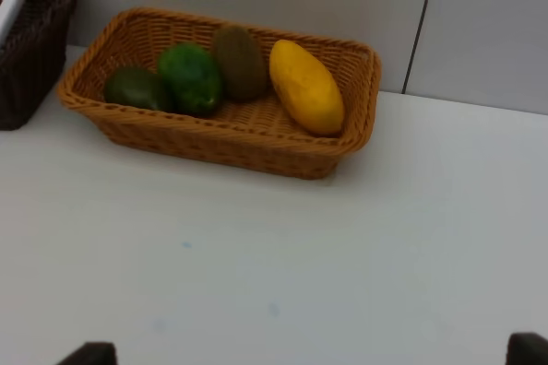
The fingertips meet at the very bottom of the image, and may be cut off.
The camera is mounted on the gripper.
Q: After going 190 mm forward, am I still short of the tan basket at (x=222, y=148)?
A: Yes.
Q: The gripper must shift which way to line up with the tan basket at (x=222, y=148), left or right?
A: Left.
